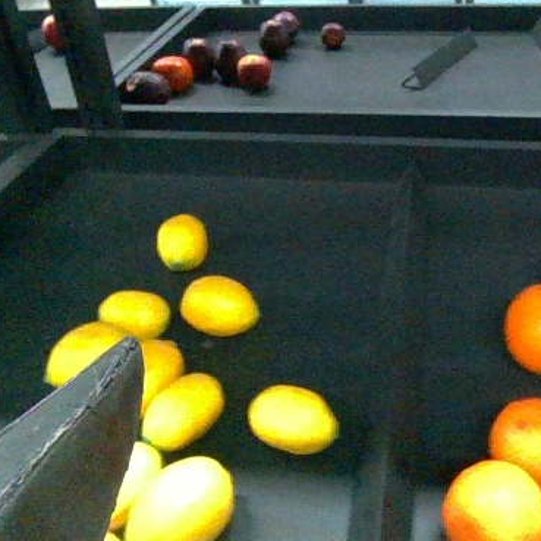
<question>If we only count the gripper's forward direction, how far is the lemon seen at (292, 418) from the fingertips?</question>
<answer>I'd say 11.1 in.</answer>
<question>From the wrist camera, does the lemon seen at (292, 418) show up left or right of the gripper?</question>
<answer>Confirmed: left.</answer>
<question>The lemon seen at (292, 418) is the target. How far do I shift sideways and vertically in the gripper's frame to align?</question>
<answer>Move the gripper 1.8 in to the left and 12.8 in down.</answer>
